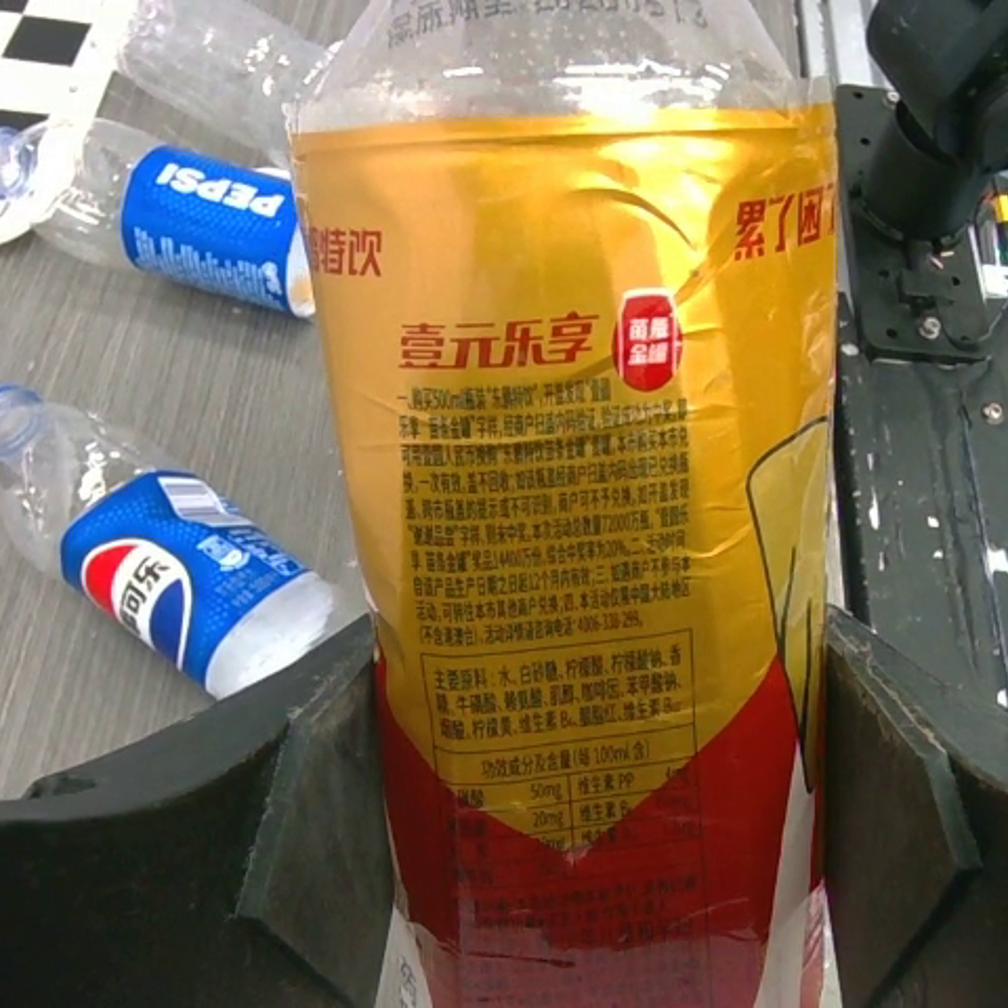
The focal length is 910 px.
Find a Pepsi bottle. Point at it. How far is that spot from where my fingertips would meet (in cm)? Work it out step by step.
Where the fingertips would meet: pixel (604, 618), depth ≈ 14.9 cm
Pepsi bottle: pixel (120, 523), depth ≈ 32.1 cm
Ahead = object depth - fingertip depth = 32.1 - 14.9 = 17.2 cm
Right of the fingertips ≈ -17.6 cm
Down from the fingertips ≈ -1.2 cm
Distance = √(ahead² + right² + down²) = √(17.2² + (-17.6)² + (-1.2)²) = 24.6 cm
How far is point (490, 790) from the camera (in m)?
0.10
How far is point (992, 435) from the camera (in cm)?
45.4
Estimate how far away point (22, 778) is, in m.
0.33
